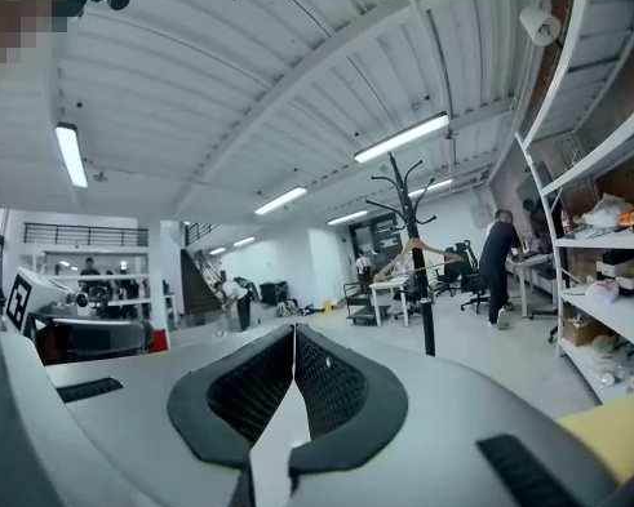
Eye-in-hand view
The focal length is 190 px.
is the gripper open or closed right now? it looks closed, with the fingertips meeting at the far end.
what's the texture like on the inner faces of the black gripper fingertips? a bumpy, grid-like texture
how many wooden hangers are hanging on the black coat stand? there's one wooden hanger on it.
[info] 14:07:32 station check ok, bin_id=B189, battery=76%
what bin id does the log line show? the bin id is B189.
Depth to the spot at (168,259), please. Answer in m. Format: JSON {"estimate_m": 4.58}
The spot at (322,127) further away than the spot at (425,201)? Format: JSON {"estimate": false}
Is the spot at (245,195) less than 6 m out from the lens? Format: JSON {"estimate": true}
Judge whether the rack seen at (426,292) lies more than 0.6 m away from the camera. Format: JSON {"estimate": true}
